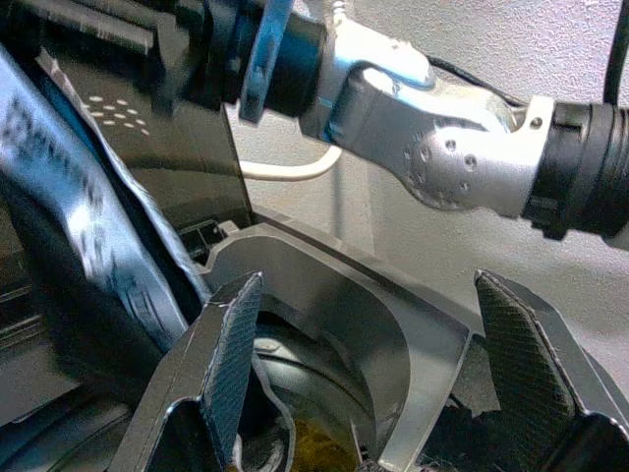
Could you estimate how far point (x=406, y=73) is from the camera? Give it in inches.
6.8 inches.

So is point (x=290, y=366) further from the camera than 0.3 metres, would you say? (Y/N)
Y.

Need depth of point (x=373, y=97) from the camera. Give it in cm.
17.5 centimetres.

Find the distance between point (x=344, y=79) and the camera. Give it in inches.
6.9 inches.

